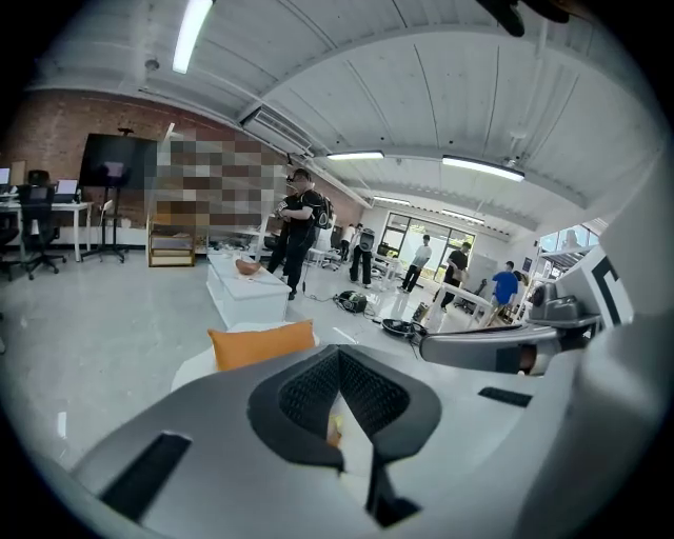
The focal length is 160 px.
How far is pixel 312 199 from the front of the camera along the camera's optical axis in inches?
63.93

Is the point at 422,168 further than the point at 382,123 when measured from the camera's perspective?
Yes

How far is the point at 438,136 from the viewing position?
65.40 inches

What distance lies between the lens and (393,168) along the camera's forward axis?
3198 millimetres

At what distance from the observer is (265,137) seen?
2.497 m

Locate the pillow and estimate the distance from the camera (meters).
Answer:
[263,343], 0.469 meters

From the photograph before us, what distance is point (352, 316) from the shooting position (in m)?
2.049

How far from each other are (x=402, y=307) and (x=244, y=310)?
2.696 meters

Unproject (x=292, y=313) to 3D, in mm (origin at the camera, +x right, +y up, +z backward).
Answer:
(-512, -502, -1731)

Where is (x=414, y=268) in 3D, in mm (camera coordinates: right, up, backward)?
(1978, 1, -3854)

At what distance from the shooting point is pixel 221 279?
1083mm

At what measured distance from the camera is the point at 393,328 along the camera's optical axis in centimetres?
181.3

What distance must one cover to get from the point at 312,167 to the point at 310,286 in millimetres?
3045

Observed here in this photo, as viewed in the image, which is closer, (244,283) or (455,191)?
(244,283)

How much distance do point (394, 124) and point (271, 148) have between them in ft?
8.065

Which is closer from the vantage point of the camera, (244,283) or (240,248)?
(244,283)

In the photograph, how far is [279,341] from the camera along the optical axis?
1.656 ft

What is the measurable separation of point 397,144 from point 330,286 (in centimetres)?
284.7
